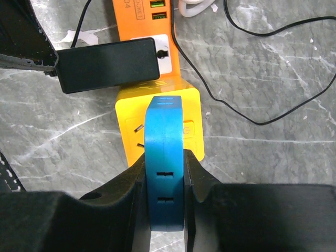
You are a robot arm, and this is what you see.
Input: Quick check: width of the black adapter at (x=107, y=63)? Report lengths in centimeters.
Output: 3 cm
Input: Tell me which of the black adapter at (x=107, y=63) and the blue plug at (x=164, y=121) is more distant from the lens.
Output: the black adapter
Input: The black adapter at (x=107, y=63), length end to end? Report lengths in centimeters.
Output: 7 cm
Input: Please compare the orange power strip at (x=136, y=16) and the yellow socket cube at (x=131, y=113) and say which is nearer to the camera.
Output: the yellow socket cube
